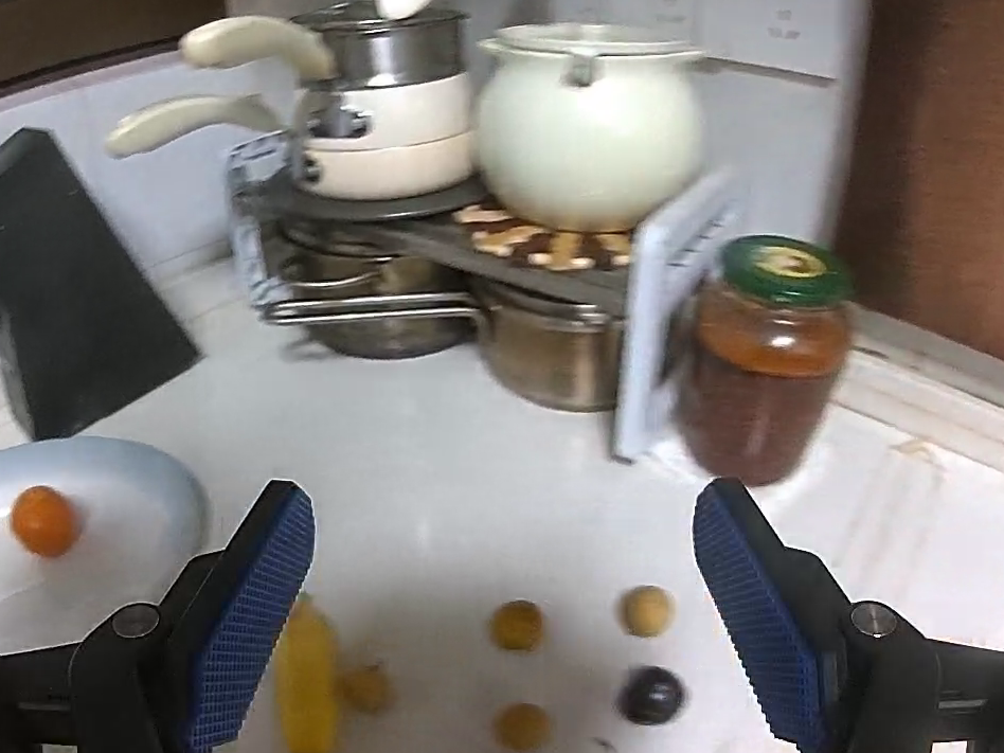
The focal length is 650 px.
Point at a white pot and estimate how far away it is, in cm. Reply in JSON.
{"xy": [589, 122], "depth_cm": 38.5}
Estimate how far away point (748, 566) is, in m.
0.086
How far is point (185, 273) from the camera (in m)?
0.599
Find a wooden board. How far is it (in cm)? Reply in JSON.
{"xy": [960, 247], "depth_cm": 35.4}
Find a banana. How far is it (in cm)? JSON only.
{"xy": [307, 658], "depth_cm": 27.1}
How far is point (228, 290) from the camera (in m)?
0.632
